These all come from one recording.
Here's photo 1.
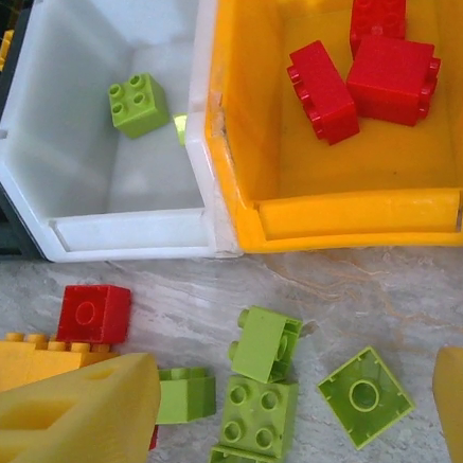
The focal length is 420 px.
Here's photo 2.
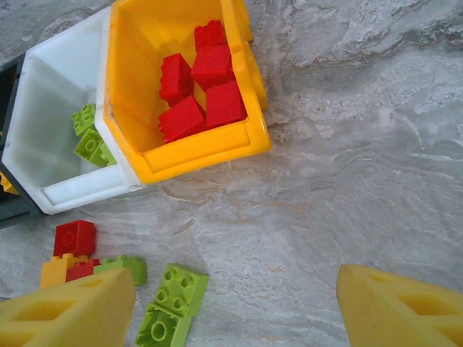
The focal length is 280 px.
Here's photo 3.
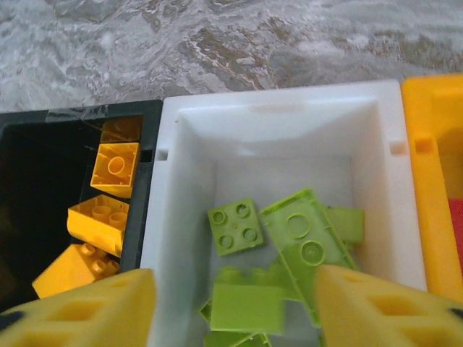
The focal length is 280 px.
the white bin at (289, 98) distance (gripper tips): 3.6 in
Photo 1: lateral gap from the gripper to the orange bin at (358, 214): 1.2 in right
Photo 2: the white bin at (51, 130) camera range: 12.1 in
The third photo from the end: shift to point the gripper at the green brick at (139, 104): 3.9 in left and 0.9 in up
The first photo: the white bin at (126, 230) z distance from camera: 8.7 in
